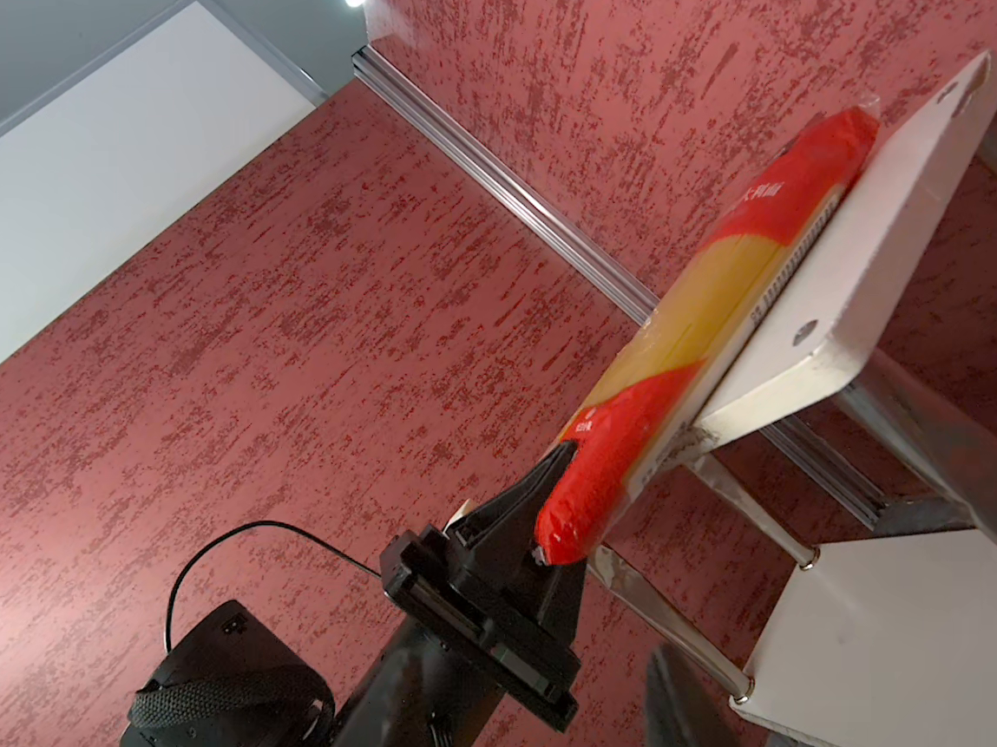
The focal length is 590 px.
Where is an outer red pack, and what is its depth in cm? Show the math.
Location: (702, 310)
Endpoints: (537, 548), (860, 108)
Span in the image = √((860 − 537)² + (548 − 108)²) = 546 px
Physical span ≈ 29.0 cm
Depth = focal length × physical span / span in the image = 590 × 29.0 / 546 = 31.3 cm
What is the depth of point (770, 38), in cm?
45.5
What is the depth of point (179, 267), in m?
0.763
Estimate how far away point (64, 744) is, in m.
0.600
